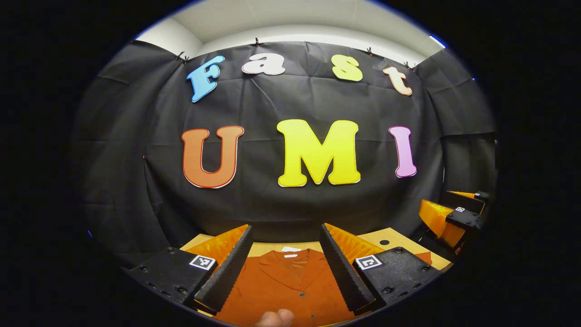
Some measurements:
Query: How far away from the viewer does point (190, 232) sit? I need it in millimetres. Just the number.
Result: 578
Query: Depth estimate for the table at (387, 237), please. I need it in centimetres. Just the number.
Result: 51.1
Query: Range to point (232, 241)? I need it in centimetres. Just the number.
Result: 10.2
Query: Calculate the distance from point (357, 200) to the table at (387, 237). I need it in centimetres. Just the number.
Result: 30.2
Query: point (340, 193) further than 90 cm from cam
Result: no
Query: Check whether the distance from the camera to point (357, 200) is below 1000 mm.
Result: yes
